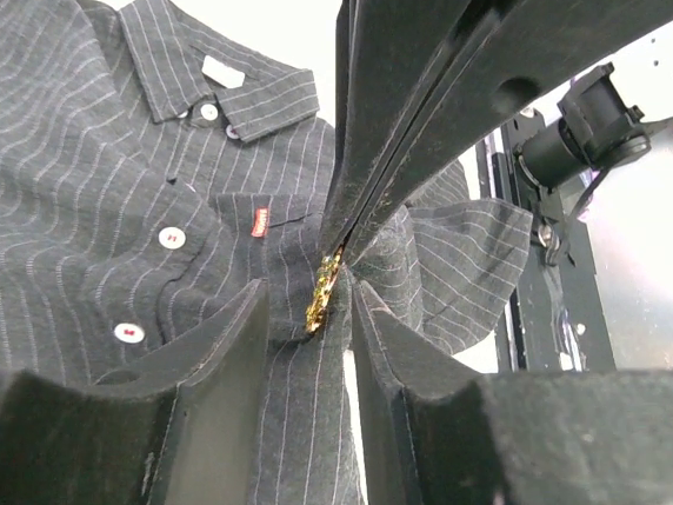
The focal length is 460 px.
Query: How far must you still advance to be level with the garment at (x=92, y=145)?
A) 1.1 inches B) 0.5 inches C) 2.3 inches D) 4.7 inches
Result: D)
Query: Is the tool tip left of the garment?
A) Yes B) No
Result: B)
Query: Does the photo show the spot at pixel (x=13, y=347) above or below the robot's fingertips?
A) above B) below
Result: B)
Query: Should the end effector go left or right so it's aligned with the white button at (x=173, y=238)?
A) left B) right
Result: A)
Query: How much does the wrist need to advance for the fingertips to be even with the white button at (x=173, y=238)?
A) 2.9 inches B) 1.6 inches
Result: A)
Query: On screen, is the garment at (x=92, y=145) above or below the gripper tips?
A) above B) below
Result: A)
